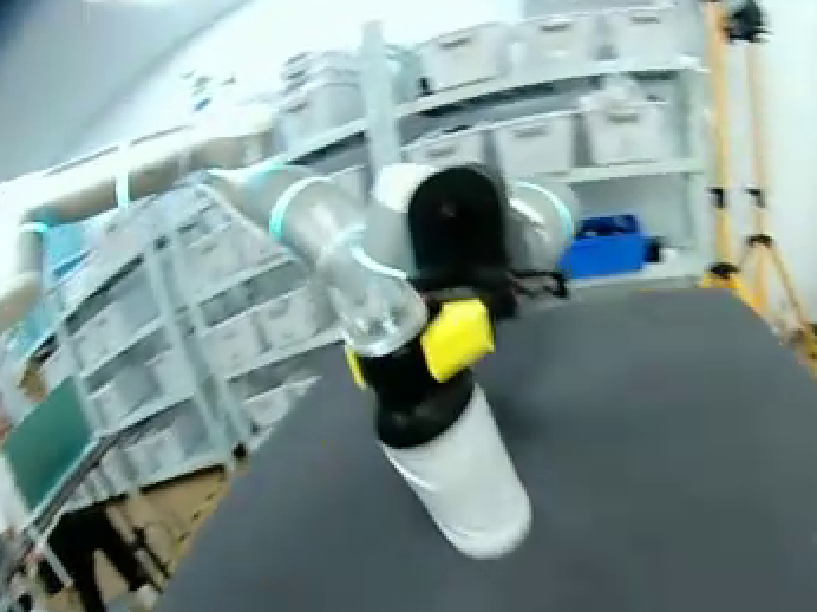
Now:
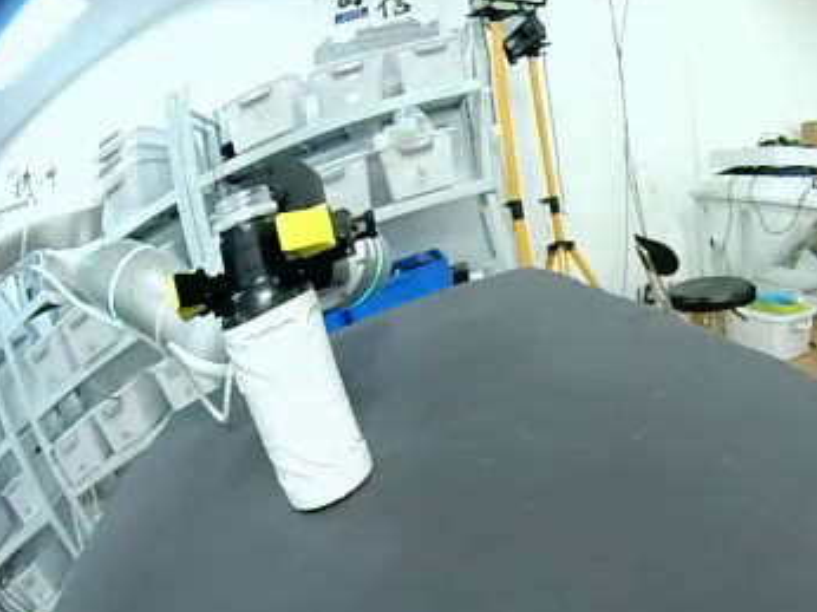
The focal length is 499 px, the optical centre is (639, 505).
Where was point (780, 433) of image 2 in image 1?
out of view
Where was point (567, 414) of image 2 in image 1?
[724, 532]
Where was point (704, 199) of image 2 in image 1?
out of view
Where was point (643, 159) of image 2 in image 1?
out of view
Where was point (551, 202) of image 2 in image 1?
[755, 193]
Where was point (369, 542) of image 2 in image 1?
out of view
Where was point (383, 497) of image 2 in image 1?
[537, 570]
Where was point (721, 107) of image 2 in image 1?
out of view
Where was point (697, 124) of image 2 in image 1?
out of view
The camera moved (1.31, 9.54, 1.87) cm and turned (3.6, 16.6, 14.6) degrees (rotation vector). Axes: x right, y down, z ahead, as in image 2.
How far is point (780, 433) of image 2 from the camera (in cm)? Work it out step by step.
In image 1: out of view, so can't triangulate
Depth ≈ 27.2 cm
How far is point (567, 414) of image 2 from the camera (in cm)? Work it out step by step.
In image 1: (724, 532)
Lens distortion: small
Without the rotation = (724, 532) rotated by (-3.6, -16.6, -14.6) degrees = (588, 559)
Shift in y = 559 - 414 = 145 px
Pixels from centre = 559 - 505 = 54 px
Depth = (focal length * move down - pixels from centre * move ahead) / shift = (499 * 9.54 - 54 * 1.87) / 145 = (4760.46 - 100.98) / 145 = 4659.48 / 145 = 32.1 cm
